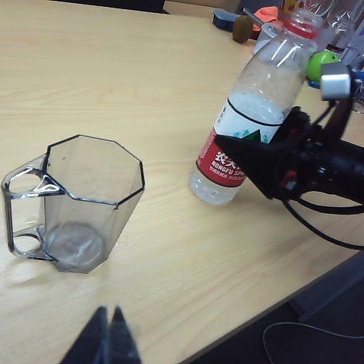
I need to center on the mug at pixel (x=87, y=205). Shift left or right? left
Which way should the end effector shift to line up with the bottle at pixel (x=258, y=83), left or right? right
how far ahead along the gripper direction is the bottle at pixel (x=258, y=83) 28.9cm
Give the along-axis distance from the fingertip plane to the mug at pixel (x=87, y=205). 14.4cm
